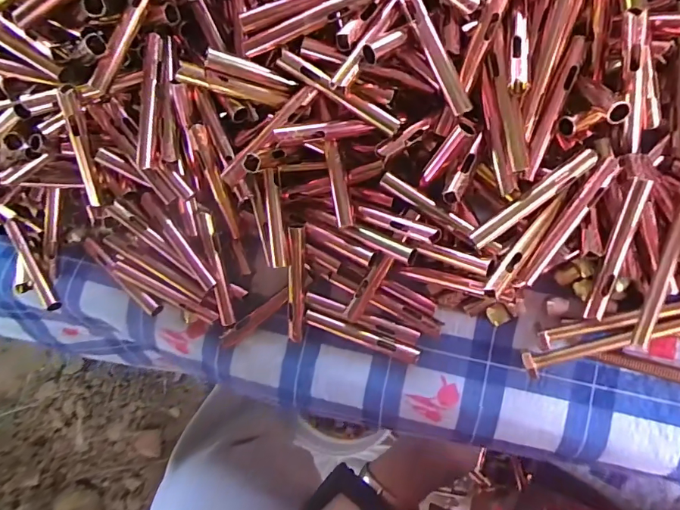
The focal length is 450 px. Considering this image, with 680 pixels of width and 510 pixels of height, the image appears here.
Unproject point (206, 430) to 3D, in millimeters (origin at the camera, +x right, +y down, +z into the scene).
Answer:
(-153, 201, 515)

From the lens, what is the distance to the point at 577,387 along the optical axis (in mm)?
285

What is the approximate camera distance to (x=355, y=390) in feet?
1.05

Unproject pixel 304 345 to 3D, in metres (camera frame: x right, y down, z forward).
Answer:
(-0.026, 0.066, 0.329)

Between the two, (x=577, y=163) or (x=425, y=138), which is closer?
(x=577, y=163)

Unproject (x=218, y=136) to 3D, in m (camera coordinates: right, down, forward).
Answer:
(-0.079, -0.077, 0.292)

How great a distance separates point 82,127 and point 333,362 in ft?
0.76

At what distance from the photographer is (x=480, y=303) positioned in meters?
0.29

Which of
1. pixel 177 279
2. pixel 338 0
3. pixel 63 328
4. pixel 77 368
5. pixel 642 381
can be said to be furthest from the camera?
pixel 77 368

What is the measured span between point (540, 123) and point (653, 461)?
0.705 ft

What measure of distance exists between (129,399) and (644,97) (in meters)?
1.02

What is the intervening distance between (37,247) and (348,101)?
268mm

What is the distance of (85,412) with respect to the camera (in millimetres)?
971

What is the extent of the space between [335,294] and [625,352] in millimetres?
189

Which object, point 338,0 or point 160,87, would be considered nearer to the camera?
point 338,0

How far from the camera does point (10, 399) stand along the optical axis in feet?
3.35

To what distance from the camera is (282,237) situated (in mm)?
299

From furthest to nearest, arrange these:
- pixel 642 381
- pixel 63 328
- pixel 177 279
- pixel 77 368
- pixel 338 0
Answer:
pixel 77 368, pixel 63 328, pixel 177 279, pixel 642 381, pixel 338 0

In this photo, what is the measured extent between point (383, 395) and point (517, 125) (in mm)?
194

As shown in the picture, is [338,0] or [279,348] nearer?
[338,0]

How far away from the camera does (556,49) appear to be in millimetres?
247

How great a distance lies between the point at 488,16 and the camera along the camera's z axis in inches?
9.56

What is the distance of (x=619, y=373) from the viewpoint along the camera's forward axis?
11.05 inches
